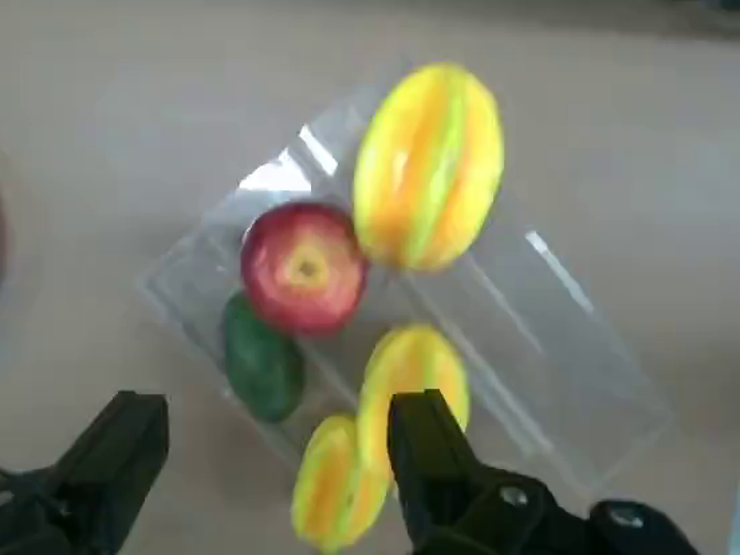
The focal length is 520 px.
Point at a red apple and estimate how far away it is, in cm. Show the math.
Location: (303, 266)
Edge pixels: (304, 203), (304, 331)
Size in pixels = 331 - 203 = 128 px
True size ≈ 7.3 cm
Distance from the camera = focal length * true size / size in pixels = 520 * 7.3 / 128 = 29.7 cm
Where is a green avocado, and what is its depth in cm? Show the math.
Location: (264, 366)
Edge pixels: (222, 325), (298, 402)
Size in pixels = sqrt((298 - 222)^2 + (402 - 325)^2) = 108 px
True size ≈ 8.0 cm
Distance from the camera = focal length * true size / size in pixels = 520 * 8.0 / 108 = 38.5 cm
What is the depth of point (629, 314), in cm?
47.6
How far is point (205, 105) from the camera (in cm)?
42.9
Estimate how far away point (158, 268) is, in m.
0.44
